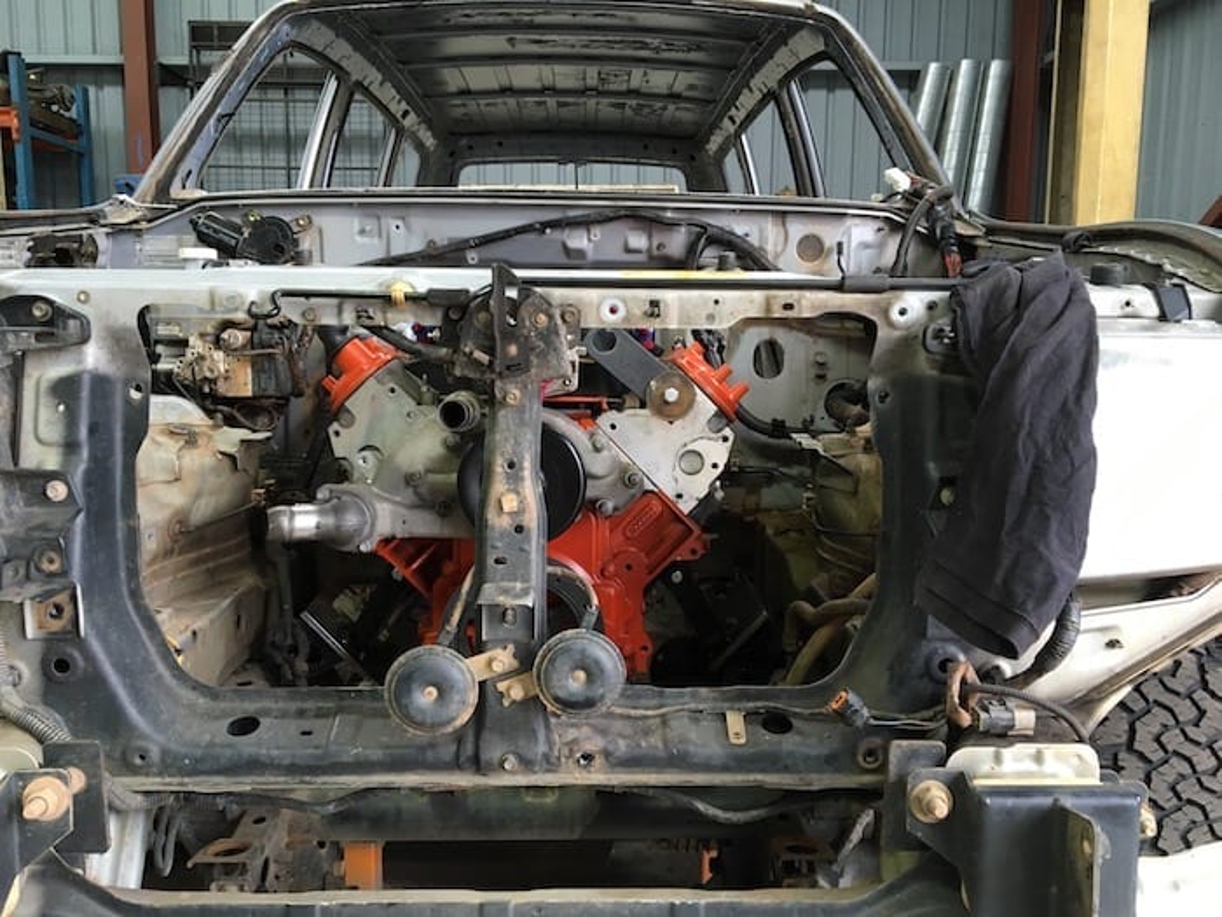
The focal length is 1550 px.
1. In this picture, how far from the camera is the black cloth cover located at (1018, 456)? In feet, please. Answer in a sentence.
Looking through the camera, the black cloth cover located at (1018, 456) is about 5.2 ft away.
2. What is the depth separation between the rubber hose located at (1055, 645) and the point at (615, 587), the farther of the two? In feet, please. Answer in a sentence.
The offset in depth of the point at (615, 587) relative to the rubber hose located at (1055, 645) is 1.1 ft.
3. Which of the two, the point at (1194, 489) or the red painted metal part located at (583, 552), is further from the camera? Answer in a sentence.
Of the point at (1194, 489) and the red painted metal part located at (583, 552), the one farther from the camera is the red painted metal part located at (583, 552).
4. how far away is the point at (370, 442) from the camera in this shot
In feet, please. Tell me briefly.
The point at (370, 442) sits 6.4 ft from the camera.
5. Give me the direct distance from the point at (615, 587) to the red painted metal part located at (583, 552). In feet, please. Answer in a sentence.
Measured in 3D, the distance from the point at (615, 587) to the red painted metal part located at (583, 552) is 0.3 ft.
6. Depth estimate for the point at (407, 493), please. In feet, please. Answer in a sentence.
The point at (407, 493) lies at roughly 6.3 ft from the camera.
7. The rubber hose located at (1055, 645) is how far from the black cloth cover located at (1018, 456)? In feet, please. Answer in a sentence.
The 3D distance between the black cloth cover located at (1018, 456) and the rubber hose located at (1055, 645) comes to 0.9 ft.
